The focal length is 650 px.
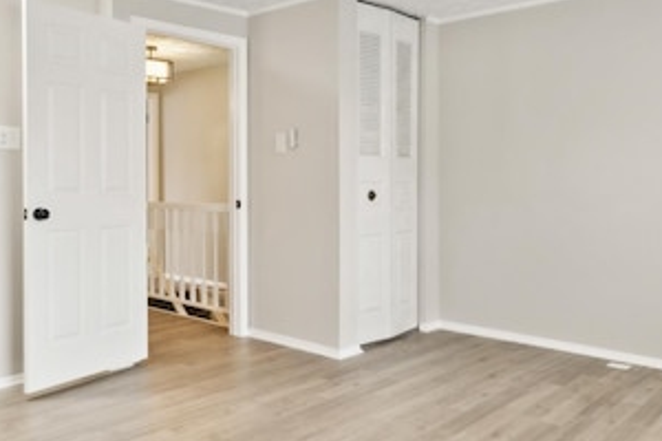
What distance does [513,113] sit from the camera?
14.9 feet

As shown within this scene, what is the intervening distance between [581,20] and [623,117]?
699 mm

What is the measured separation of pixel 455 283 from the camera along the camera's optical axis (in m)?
4.97

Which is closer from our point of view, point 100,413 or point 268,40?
point 100,413

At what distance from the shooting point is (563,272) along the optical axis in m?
4.36

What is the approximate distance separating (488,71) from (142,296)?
2839 millimetres

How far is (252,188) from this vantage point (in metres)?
4.74

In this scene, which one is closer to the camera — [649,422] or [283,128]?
[649,422]

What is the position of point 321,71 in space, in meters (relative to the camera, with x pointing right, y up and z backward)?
(-0.06, 1.00, -4.23)

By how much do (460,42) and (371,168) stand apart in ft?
4.06

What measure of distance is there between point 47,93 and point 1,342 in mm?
1411

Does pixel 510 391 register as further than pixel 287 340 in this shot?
No

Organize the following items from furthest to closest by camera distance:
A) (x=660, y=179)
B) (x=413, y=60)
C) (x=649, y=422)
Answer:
(x=413, y=60), (x=660, y=179), (x=649, y=422)

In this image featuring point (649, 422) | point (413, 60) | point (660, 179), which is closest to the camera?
point (649, 422)

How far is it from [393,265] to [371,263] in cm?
27

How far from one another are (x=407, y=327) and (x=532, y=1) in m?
2.48

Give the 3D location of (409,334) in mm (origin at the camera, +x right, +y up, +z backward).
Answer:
(582, -822, -4852)

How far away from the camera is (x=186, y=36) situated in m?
4.30

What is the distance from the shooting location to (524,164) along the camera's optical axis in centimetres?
451

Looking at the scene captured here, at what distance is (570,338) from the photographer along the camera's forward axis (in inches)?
172

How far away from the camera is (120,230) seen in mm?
3902

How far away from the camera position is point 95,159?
12.2ft

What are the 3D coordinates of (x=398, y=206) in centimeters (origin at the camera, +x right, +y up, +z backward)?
(49, 12, -470)
